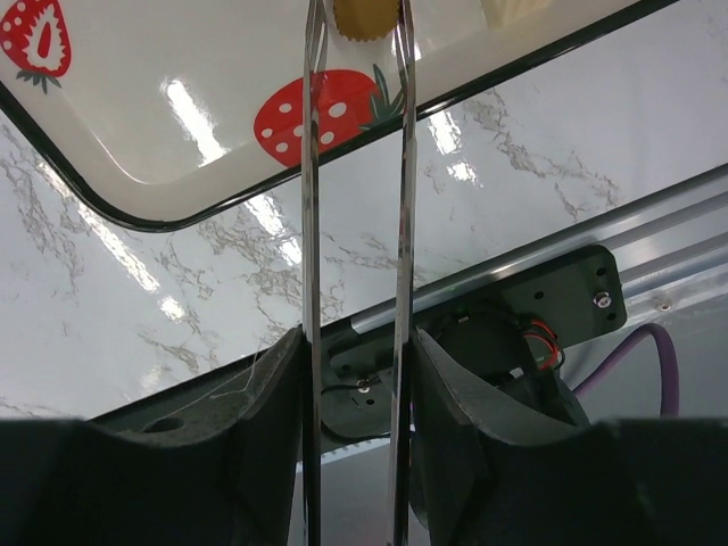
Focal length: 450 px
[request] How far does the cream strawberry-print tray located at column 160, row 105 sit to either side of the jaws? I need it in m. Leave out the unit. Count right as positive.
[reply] -0.10
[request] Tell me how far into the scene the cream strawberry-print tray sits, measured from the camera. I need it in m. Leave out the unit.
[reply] 0.23
